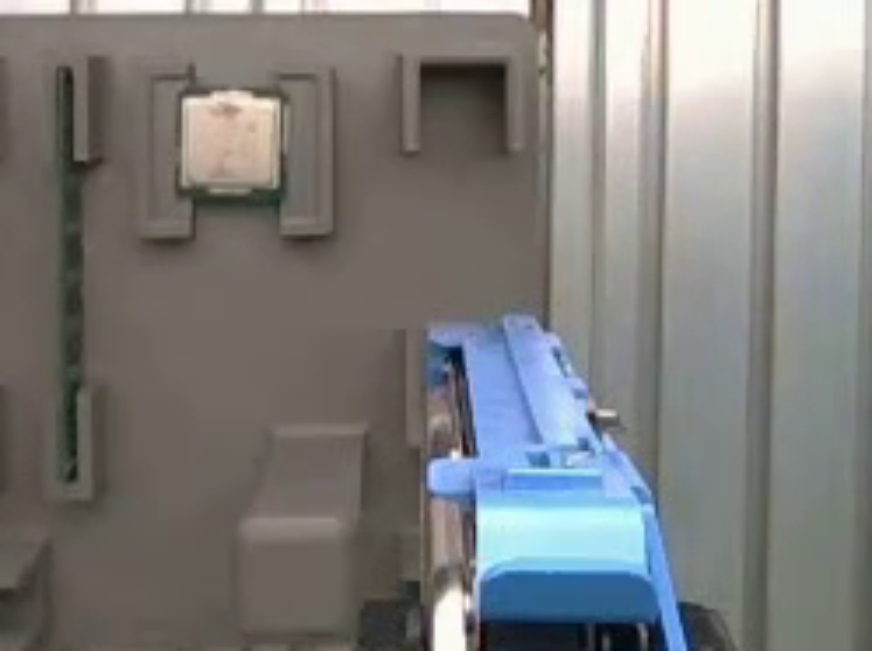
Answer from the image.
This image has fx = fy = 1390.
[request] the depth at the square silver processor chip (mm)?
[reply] 461
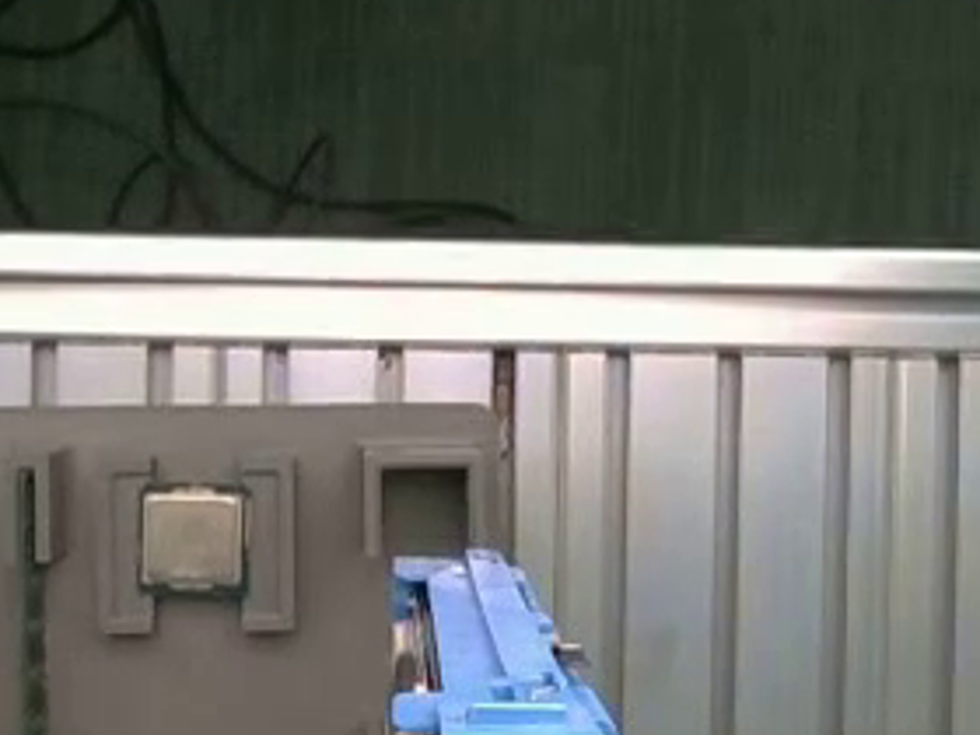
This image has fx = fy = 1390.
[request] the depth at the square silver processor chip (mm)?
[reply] 462
